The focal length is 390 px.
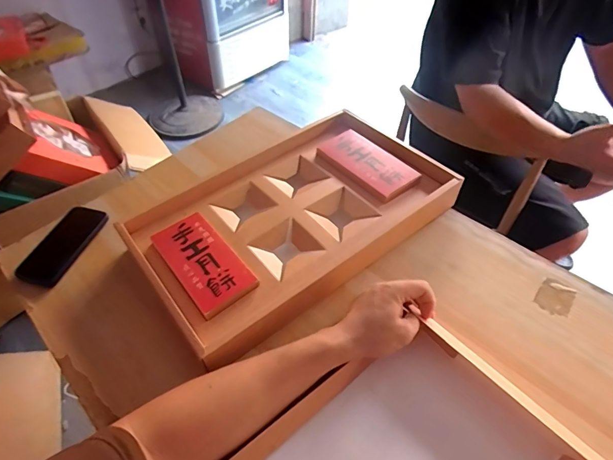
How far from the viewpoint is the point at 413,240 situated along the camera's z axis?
0.64 meters

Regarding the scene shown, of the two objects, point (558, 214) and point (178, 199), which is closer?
point (178, 199)

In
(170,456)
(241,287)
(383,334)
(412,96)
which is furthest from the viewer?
(412,96)

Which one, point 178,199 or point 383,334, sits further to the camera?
point 178,199

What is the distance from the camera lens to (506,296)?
0.57 metres

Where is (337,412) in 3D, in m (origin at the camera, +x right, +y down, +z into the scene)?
(0.037, 0.223, 0.486)

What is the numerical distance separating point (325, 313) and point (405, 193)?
0.24 metres

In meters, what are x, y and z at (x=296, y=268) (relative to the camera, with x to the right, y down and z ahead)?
(-0.014, 0.054, 0.554)

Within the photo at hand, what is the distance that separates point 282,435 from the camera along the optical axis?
43.6 centimetres

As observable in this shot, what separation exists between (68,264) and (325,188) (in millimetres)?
438

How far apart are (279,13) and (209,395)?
267.7 centimetres

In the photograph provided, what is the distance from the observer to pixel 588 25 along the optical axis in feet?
3.36

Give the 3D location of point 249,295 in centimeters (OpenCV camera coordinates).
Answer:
(-7.7, 8.9, 52.8)

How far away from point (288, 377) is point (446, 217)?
393 mm

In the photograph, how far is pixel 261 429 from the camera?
0.42 meters

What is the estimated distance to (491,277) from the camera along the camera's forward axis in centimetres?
59.6

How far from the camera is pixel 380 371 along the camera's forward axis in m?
0.50

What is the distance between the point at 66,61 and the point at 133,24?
670 millimetres

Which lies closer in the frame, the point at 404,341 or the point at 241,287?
the point at 404,341

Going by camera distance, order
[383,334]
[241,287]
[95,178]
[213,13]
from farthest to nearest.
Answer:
[213,13] > [95,178] > [241,287] > [383,334]

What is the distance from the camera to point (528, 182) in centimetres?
97.2

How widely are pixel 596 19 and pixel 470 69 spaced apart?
1.285ft

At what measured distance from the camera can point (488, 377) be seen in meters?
0.49
